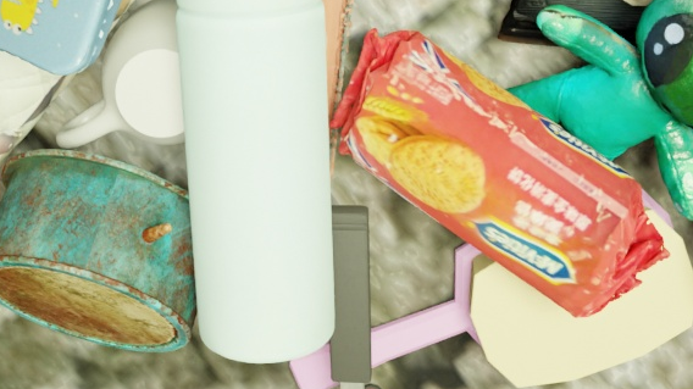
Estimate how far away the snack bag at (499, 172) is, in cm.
56.1
